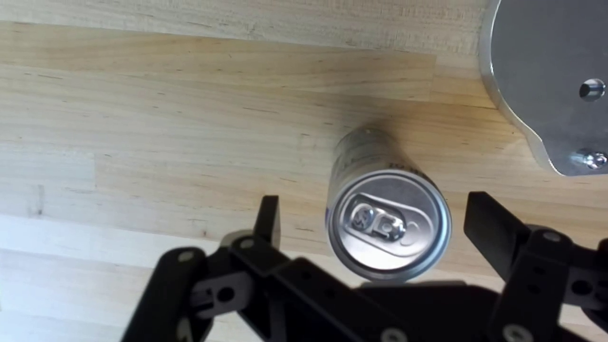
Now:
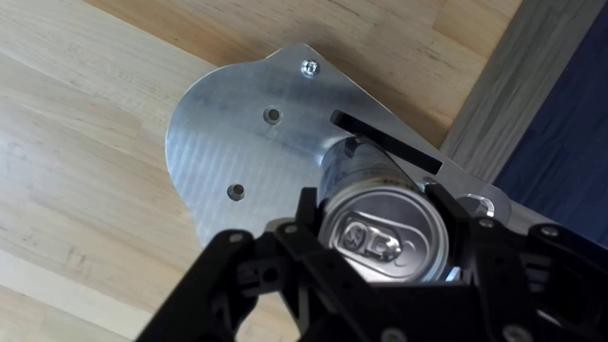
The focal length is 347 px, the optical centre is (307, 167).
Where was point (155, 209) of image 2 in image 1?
[470, 153]
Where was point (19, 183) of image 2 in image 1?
[315, 175]
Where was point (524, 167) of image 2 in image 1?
out of view
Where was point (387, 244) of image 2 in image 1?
moved
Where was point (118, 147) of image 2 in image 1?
[414, 97]
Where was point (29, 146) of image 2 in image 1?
[317, 131]
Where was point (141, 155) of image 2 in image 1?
[442, 97]
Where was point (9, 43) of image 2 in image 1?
[274, 27]
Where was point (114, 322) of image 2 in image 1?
hidden
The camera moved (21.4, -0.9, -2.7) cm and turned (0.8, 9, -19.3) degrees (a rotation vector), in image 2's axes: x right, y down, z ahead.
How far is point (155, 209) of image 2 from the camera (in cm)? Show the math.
Same point in image 1: (470, 153)
Lens distortion: small
With the camera's turn undone = (470, 153) rotated by (-0.8, -9, 19.3) degrees = (404, 201)
Parallax in x = 404 − 155 = 249 px
Pixels from centre = 404 − 307 = 97 px
Depth = (focal length × move right − pixels from centre × move ahead) / parallax = (347 × 21.4 − 97 × (-2.7)) / 249 = (7425.8 − (-261.9)) / 249 = 7687.7 / 249 = 30.9 cm
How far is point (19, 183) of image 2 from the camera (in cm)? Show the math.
Same point in image 1: (315, 175)
Lens distortion: small
With the camera's turn undone = (315, 175) rotated by (-0.8, -9, 19.3) degrees = (257, 173)
Parallax in x = 257 − 19 = 238 px
Pixels from centre = 257 − 307 = -50 px
Depth = (focal length × move right − pixels from centre × move ahead) / parallax = (347 × 21.4 − (-50) × (-2.7)) / 238 = (7425.8 − 135) / 238 = 7290.8 / 238 = 30.6 cm
